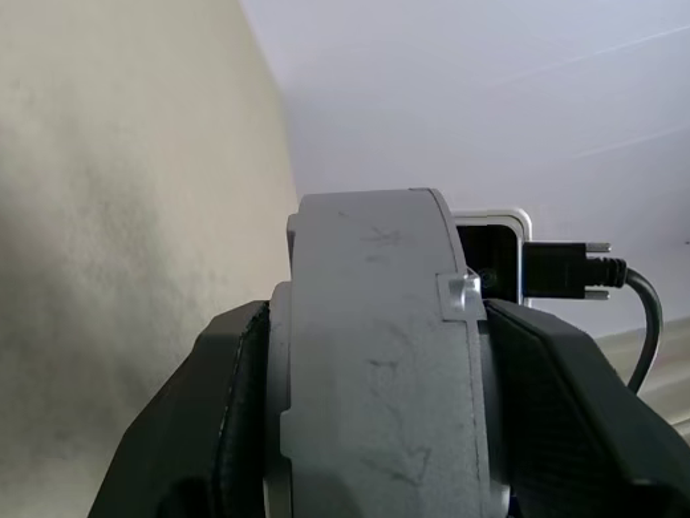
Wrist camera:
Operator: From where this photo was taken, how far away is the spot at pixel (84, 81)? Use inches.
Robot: about 9.1in
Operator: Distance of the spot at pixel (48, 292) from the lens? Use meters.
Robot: about 0.167m
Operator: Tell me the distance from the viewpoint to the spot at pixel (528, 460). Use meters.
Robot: about 0.078m
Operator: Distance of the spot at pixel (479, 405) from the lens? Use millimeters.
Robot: about 75mm
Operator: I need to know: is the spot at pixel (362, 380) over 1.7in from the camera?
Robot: yes
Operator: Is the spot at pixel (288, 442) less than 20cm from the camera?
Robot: yes
